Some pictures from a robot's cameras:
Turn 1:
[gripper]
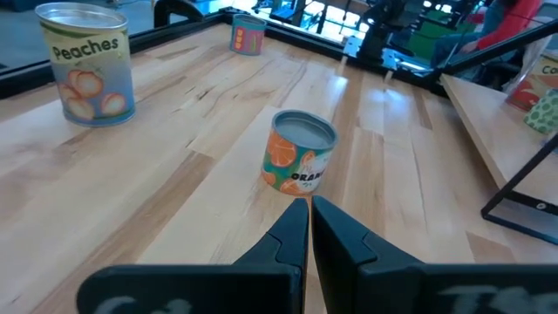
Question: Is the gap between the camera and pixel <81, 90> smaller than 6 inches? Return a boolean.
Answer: false

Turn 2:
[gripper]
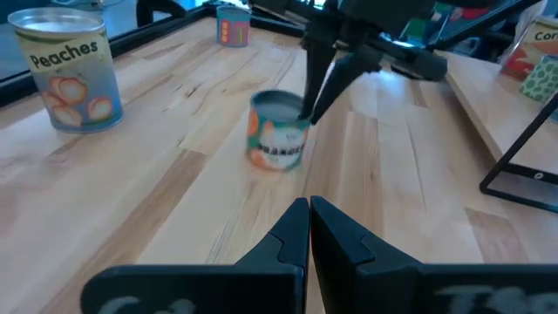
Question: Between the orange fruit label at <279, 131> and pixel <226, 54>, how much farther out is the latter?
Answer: 9.9 inches

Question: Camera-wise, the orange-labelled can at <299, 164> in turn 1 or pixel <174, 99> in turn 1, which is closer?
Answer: the orange-labelled can at <299, 164> in turn 1

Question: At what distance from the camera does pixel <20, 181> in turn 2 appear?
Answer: 9.0 inches

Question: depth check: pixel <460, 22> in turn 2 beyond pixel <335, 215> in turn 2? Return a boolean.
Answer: true

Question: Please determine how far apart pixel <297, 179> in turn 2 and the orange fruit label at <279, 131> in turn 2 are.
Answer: 2.2 inches

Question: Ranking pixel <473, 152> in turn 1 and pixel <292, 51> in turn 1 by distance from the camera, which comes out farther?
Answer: pixel <292, 51> in turn 1

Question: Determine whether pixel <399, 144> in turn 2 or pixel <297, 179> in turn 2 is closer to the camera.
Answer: pixel <297, 179> in turn 2

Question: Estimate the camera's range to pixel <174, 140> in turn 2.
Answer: 11.9 inches

